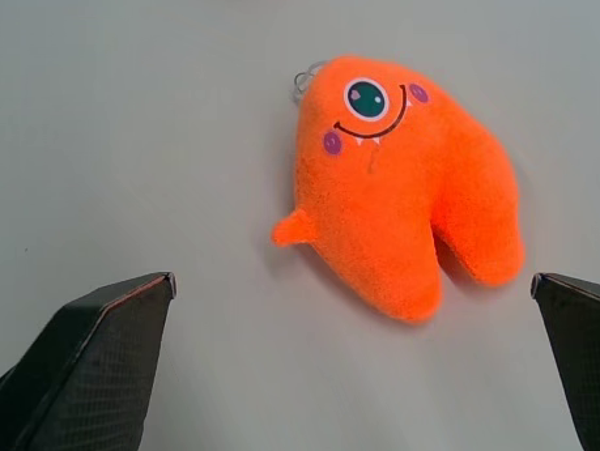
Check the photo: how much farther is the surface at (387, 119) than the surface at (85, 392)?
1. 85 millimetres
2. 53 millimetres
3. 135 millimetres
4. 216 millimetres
3
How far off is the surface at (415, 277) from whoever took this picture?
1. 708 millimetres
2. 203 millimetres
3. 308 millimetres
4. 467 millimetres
2
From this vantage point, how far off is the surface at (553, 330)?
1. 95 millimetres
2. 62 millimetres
1
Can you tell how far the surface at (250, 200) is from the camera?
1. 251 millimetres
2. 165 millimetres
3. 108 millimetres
1
